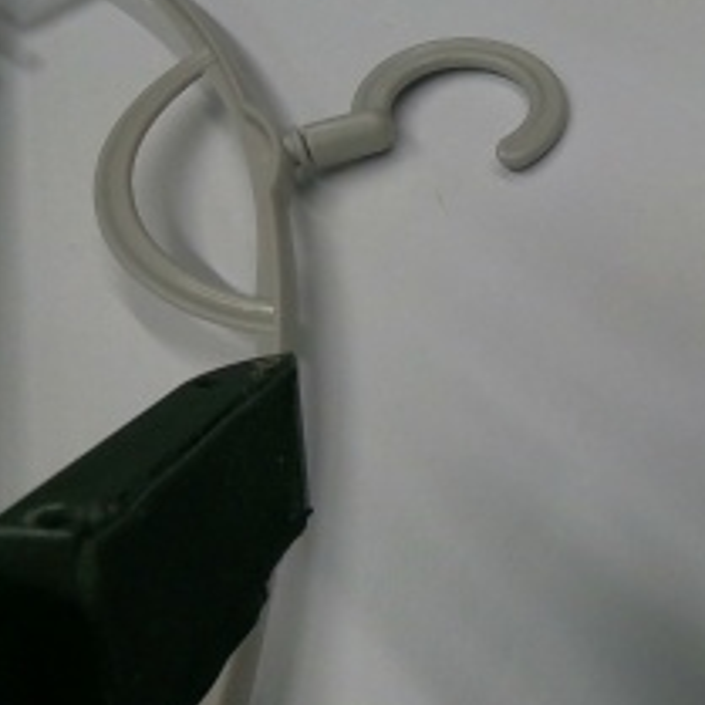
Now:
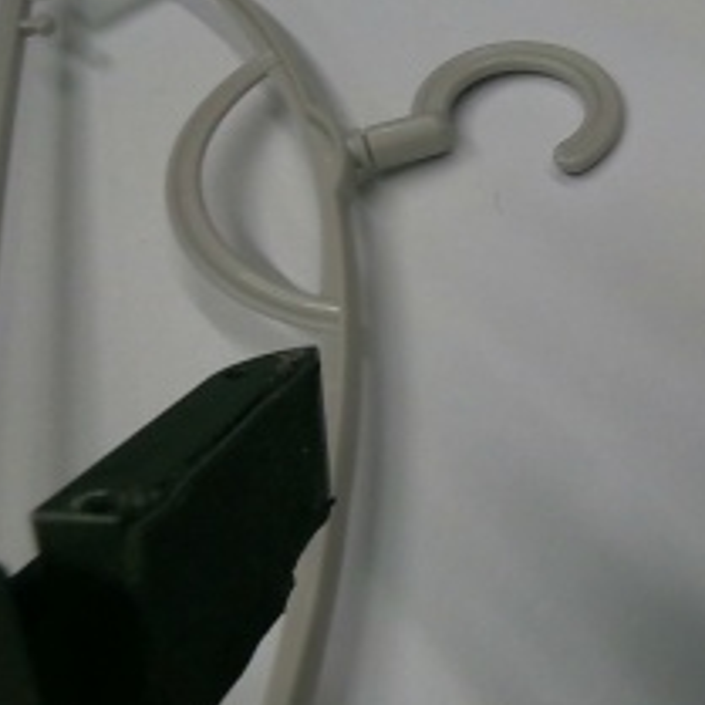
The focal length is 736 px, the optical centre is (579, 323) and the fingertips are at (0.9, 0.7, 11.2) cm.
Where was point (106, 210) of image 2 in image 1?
[33, 214]
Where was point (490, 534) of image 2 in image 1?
[439, 534]
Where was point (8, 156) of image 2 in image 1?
out of view
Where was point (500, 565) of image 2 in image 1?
[451, 564]
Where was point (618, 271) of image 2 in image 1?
[565, 267]
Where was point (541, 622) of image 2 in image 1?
[496, 621]
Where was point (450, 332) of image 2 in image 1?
[391, 330]
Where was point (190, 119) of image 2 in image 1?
[122, 120]
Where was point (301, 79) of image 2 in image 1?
[238, 77]
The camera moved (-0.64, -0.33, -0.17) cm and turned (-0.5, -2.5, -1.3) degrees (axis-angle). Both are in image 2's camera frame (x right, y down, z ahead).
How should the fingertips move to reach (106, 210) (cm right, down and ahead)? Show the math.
In image 1: (33, 214)
Lens distortion: small
With the camera's turn undone = (33, 214) rotated by (0.5, 2.5, 1.3) degrees = (83, 199)
Parallax in x = 83 − 106 = -23 px
Pixels from centre = 83 − 579 = -496 px
Depth = (focal length × move right − pixels from centre × move ahead) ÷ parallax = (736 × (-0.64) − (-496) × (-0.17)) ÷ (-23) = (-471.04 − 84.32) ÷ (-23) = -555.36 ÷ (-23) = 24.1 cm
Right of the camera = (x − centre x) × depth ÷ focal length = (106 − 579) × 24.1 ÷ 736 = -15.5 cm
Down from the camera = (y − centre y) × depth ÷ focal length = (210 − 323) × 24.1 ÷ 736 = -3.7 cm
Offset = (right, down, depth) − fingertips = (-15.5, -3.7, 24.1) − (0.9, 0.7, 11.2) = (-16.4, -4.4, 12.9) cm
Between the fingers? no
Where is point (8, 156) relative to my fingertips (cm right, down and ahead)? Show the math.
In image 1: out of view, so can't triangulate
Depth ≈ 25.1 cm
Right of the camera ≈ -19.7 cm
Down from the camera ≈ -5.7 cm
Offset = (right, down, depth) − fingertips = (-19.7, -5.7, 25.1) − (0.9, 0.7, 11.2) = (-20.6, -6.4, 13.9) cm
Between the fingers? no
